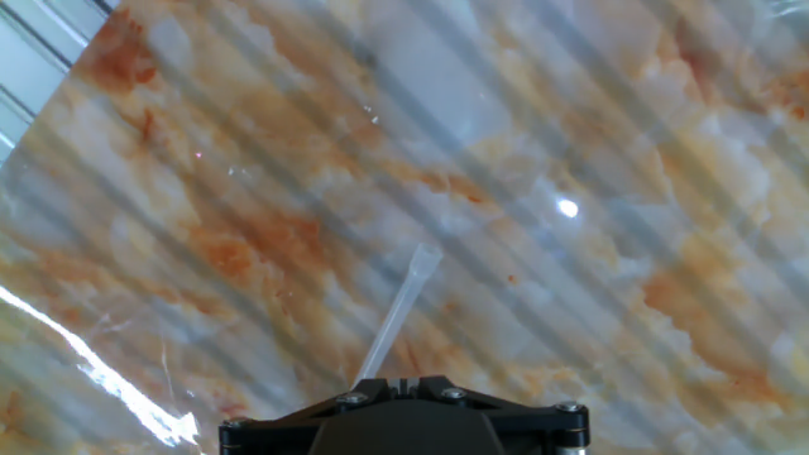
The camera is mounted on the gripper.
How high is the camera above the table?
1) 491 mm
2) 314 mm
2
